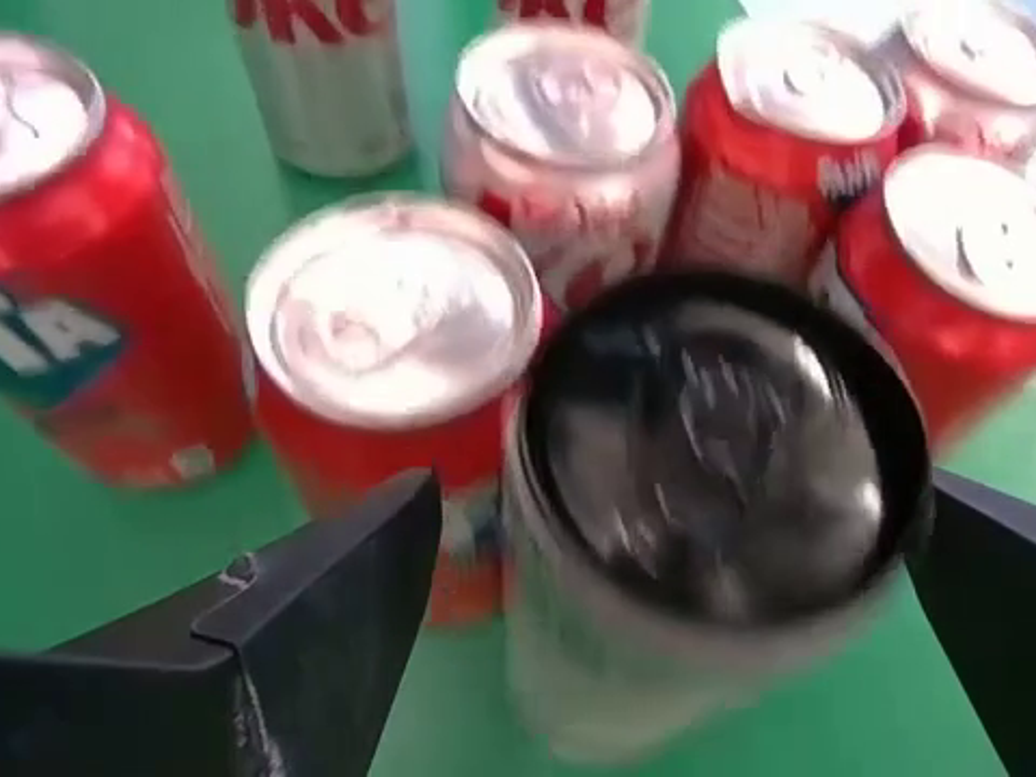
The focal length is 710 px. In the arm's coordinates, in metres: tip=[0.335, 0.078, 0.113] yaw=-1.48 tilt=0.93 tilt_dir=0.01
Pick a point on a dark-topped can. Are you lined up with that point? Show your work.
Dark-topped can: at (698, 462)
Spot straight below the gripper: (688, 506)
Error right in the image ≈ -0.002 m
Error up in the image ≈ 0.000 m
Image right, in the arm's axes = (cos(yaw), sin(yaw)) = (cos(-1.48), sin(-1.48)) = (0.091, -0.996)
Image up, in the arm's axes = (-sin(yaw), cos(yaw)) = (0.996, 0.091)
Move = error right × image right + error up × image up = -0.002 × (0.091, -0.996) + 0.000 × (0.996, 0.091) = (0.000, 0.002) m
New position = tip + move = (0.335, 0.078) + (0.000, 0.002) = (0.335, 0.080) m
Length of the move = √(0.000² + 0.002²) = 0.002 m
Lined up (within 0.02 m)? 0.002 < 0.02, so yes
